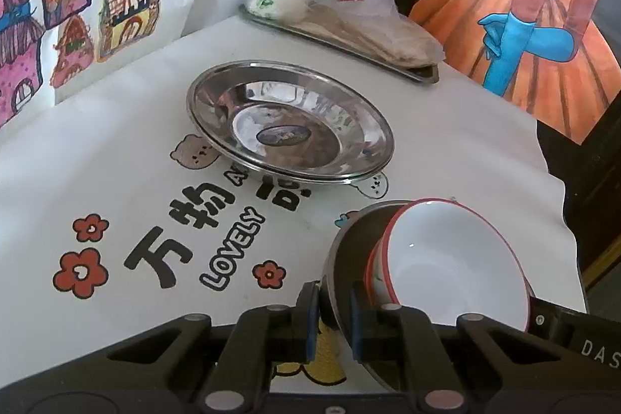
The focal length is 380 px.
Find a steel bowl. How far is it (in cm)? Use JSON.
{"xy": [287, 122], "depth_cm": 31.6}
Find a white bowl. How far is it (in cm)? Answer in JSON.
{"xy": [438, 260], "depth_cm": 19.1}
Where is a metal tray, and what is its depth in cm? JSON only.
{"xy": [427, 74], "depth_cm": 51.8}
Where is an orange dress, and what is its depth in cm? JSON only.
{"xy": [569, 97], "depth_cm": 85.4}
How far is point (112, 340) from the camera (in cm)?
15.1
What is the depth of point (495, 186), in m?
0.38
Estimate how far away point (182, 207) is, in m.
0.23
